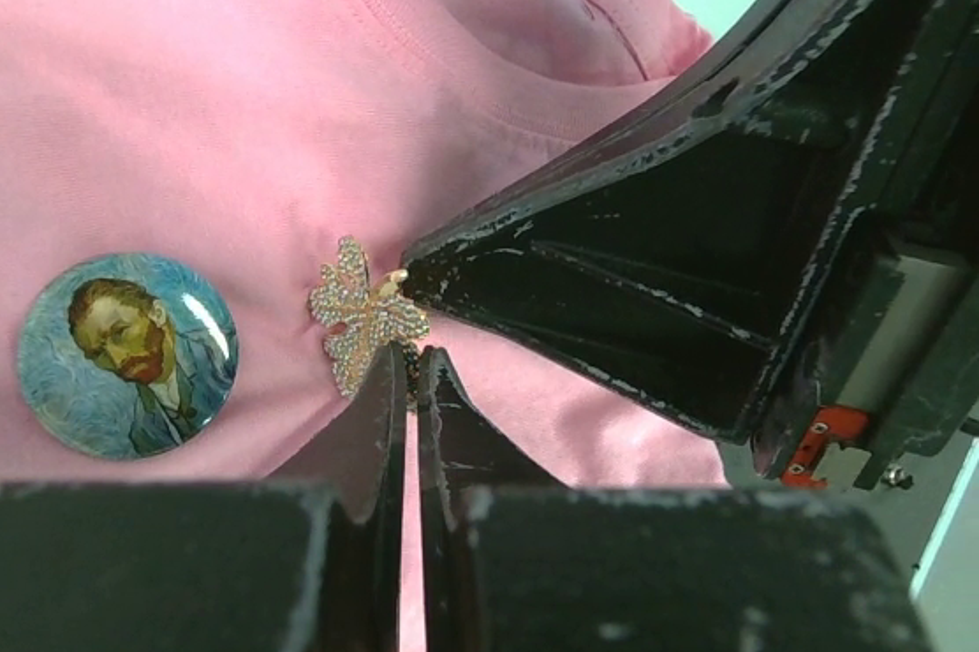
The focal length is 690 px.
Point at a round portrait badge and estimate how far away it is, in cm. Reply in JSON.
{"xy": [127, 358], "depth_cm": 14.6}
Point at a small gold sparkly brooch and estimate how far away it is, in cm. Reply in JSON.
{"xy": [367, 318], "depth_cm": 16.3}
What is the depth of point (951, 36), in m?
0.10
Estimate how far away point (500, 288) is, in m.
0.15
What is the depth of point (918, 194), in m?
0.11
